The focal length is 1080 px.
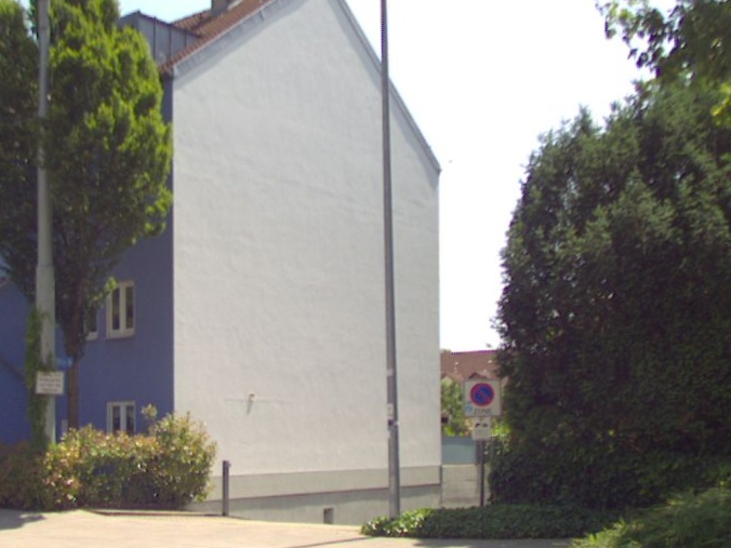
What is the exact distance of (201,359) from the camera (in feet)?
79.0

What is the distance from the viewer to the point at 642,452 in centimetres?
1599

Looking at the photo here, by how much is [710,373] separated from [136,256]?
13.4 metres

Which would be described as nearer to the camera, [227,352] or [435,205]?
[227,352]

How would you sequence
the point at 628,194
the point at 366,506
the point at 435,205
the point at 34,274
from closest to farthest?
the point at 628,194 → the point at 34,274 → the point at 366,506 → the point at 435,205

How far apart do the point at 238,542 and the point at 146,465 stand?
21.9 ft

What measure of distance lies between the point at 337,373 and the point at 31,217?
1006 cm

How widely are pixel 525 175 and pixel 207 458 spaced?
31.0 feet

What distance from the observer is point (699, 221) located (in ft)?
49.4

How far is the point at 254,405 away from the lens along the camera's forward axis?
25.5 m

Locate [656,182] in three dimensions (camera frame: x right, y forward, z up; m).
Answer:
(4.11, 16.61, 1.23)

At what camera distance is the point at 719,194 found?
1592 cm

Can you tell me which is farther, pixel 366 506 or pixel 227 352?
pixel 366 506

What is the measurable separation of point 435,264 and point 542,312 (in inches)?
680

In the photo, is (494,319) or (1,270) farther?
(1,270)

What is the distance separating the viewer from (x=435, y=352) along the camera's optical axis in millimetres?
32833

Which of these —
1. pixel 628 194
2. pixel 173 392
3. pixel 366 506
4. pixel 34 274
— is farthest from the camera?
pixel 366 506

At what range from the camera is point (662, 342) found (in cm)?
1549

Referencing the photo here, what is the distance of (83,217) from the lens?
20344 millimetres

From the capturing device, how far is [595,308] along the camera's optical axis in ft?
52.4

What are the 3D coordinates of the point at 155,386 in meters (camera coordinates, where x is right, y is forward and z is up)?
(-4.66, 23.57, -2.40)

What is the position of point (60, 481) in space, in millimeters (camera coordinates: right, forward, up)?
(-5821, 19815, -3814)

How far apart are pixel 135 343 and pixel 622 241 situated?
40.2 feet
